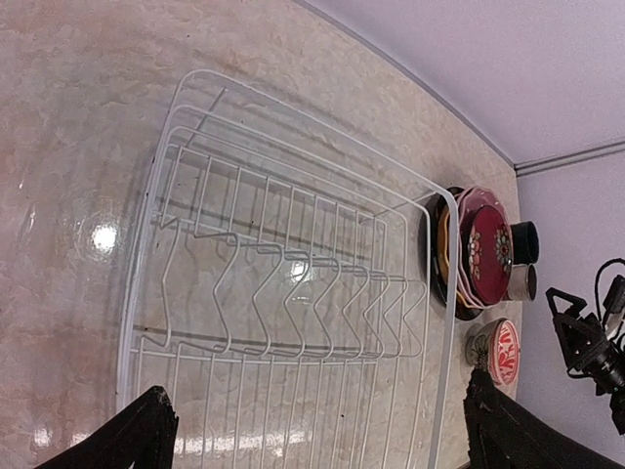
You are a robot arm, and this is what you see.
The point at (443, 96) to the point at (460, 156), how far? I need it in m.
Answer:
0.134 m
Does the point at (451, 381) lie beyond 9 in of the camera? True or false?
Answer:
true
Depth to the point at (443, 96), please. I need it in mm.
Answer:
638 mm
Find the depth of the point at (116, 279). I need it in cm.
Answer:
25.1 cm
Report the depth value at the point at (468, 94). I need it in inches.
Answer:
24.5 in
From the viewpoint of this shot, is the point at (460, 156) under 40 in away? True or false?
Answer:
true
